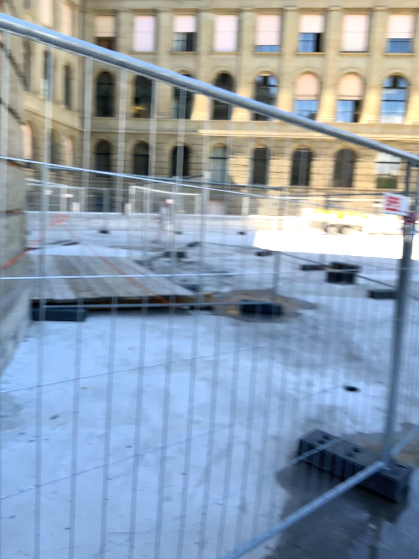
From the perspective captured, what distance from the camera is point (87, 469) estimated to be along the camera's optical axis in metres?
2.82

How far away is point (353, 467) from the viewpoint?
2.96m

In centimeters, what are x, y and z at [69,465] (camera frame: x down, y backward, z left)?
(114, -286, 86)

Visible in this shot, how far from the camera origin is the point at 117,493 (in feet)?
8.58

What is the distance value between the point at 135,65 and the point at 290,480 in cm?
251

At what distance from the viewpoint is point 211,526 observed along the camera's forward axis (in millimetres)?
2439

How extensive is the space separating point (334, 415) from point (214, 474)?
1.30 meters

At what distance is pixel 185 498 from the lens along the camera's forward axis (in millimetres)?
2633

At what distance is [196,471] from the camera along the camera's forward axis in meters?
2.88

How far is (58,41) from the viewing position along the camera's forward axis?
115 centimetres

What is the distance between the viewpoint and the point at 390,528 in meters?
2.51

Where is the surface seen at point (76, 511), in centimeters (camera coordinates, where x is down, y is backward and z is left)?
(122, -246, 70)

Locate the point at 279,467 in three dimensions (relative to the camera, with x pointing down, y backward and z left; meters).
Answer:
(1.21, -3.01, -0.44)

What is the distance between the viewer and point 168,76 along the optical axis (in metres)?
1.34
